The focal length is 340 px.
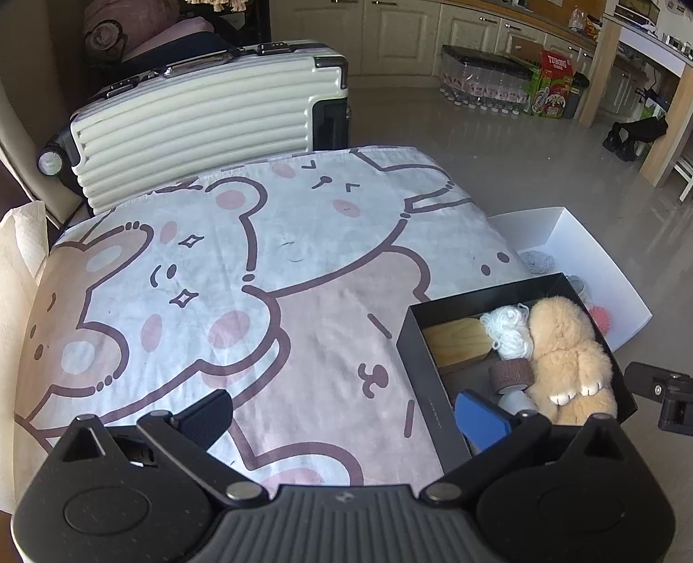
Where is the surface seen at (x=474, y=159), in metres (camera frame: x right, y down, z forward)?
(0.399, -0.390, 0.964)

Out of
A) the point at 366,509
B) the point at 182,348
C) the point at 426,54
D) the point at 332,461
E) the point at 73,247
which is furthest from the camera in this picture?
the point at 426,54

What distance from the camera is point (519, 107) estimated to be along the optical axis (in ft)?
4.24

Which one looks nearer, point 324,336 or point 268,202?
point 324,336

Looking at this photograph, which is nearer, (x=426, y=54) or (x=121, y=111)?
(x=121, y=111)

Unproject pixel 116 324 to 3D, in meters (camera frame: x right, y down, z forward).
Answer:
(-0.285, 0.047, 0.345)

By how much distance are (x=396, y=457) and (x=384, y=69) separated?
58.84 inches

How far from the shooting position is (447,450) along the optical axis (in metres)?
0.25

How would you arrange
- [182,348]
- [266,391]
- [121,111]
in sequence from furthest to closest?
[121,111]
[182,348]
[266,391]

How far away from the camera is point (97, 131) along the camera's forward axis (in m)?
0.38

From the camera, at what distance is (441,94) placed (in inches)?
53.94

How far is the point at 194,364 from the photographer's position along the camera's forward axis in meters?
0.32

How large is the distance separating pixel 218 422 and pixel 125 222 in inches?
19.23

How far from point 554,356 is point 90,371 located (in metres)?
0.50

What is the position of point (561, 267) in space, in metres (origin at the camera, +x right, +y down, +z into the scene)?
(0.491, -0.044, 0.660)

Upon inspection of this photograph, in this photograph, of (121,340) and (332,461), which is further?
(121,340)

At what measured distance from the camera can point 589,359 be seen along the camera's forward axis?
0.25 metres

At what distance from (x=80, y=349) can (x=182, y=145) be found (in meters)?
0.35

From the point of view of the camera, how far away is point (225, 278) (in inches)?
15.39

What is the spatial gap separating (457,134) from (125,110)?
104.1 cm

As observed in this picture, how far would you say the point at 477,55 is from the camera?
44.83 inches

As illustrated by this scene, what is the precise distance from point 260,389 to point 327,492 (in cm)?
26.7

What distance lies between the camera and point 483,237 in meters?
0.46
